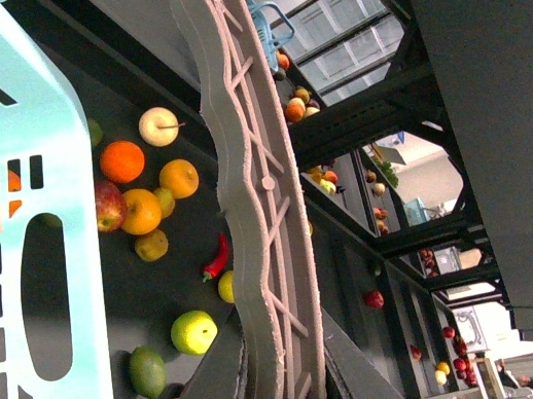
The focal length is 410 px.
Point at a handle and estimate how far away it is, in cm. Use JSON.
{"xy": [248, 180], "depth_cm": 8.0}
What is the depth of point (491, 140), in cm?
52.7
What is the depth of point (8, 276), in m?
0.262
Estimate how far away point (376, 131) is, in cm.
110.9
